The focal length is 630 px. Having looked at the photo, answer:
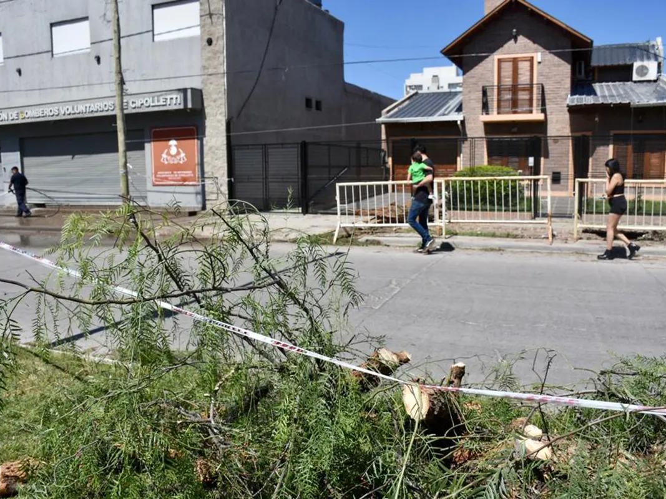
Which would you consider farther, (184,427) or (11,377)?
(11,377)

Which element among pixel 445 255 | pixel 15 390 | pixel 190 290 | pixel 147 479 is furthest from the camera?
pixel 445 255

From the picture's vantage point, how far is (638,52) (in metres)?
27.2

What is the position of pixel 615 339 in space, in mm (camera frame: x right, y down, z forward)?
(2689, 854, 6034)

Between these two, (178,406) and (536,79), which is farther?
(536,79)

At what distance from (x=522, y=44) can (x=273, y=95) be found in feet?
34.1

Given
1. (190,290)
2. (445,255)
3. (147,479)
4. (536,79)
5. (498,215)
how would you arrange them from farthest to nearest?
(536,79), (498,215), (445,255), (190,290), (147,479)

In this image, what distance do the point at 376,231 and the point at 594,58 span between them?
18410mm

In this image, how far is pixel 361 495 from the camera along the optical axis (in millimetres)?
2682

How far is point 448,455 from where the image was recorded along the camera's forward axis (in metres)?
2.74

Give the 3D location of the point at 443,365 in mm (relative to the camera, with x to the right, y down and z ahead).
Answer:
(918, 963, 5255)

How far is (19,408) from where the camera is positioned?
415 cm

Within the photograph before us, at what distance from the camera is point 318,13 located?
1044 inches

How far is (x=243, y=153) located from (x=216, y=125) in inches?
52.5

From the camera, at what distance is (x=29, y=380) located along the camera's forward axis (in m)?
4.76

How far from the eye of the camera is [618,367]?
3.53 metres

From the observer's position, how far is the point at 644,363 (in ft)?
11.3

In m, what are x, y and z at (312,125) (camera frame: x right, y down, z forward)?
(-0.86, -5.18, 26.40)

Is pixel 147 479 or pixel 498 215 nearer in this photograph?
pixel 147 479

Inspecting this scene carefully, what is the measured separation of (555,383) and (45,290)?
357cm

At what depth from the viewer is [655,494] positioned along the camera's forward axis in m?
2.40

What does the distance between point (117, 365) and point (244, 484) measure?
1.05 m

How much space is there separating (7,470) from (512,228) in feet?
38.9
